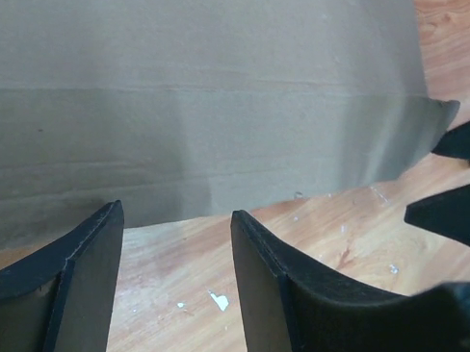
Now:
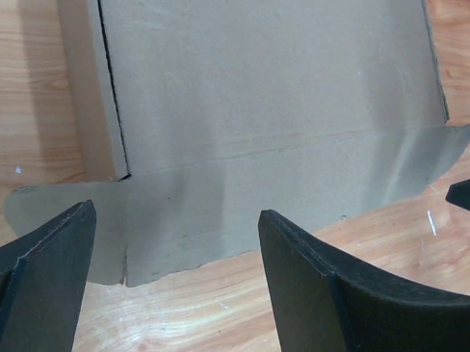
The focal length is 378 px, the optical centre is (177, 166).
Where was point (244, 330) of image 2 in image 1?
[213, 235]
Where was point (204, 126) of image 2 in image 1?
moved
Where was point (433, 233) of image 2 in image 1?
hidden
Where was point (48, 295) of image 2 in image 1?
on the gripper
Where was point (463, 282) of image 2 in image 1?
[443, 169]
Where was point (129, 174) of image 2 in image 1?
moved
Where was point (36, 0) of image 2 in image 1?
out of view
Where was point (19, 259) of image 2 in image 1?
on the gripper
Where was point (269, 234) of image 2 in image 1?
on the gripper
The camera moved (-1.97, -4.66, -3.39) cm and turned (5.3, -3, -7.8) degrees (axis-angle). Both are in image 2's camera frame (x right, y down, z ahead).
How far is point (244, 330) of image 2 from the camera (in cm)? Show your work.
Match in image 1: (213, 235)
Lens distortion: small
Corrected for the turn = (213, 235) rotated by (-5.3, 3, 7.8) degrees = (222, 278)
Parallax in y = 278 − 330 = -52 px
Pixels from centre = 278 − 166 = 112 px
Depth = (focal length × move down − pixels from centre × move ahead) / parallax = (378 × (-4.66) − 112 × (-3.39)) / (-52) = (-1761.48 − (-379.68)) / (-52) = -1381.8 / (-52) = 26.6 cm
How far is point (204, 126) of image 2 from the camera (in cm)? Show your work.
Match in image 1: it moved, so can't triangulate
Estimated depth ≈ 18.5 cm
